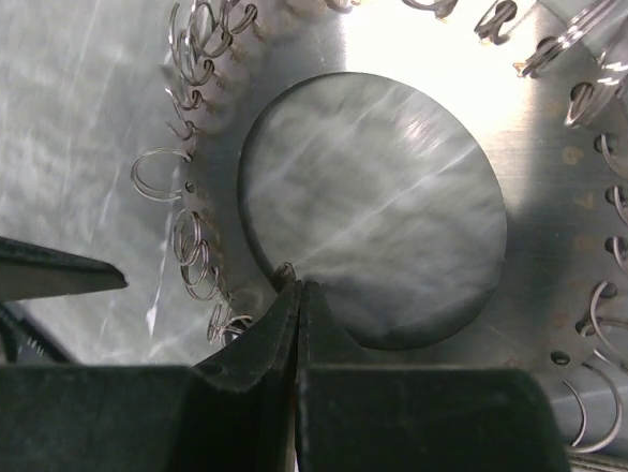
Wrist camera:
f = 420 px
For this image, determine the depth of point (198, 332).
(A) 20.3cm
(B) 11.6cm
A
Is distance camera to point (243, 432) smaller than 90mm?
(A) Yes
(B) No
A
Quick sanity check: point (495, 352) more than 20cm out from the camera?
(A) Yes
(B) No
B
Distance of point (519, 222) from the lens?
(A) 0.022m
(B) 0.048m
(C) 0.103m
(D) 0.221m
C
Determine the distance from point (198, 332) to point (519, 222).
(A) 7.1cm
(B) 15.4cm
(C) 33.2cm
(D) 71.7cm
B
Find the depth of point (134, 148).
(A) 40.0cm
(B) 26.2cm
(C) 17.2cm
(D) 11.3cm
C
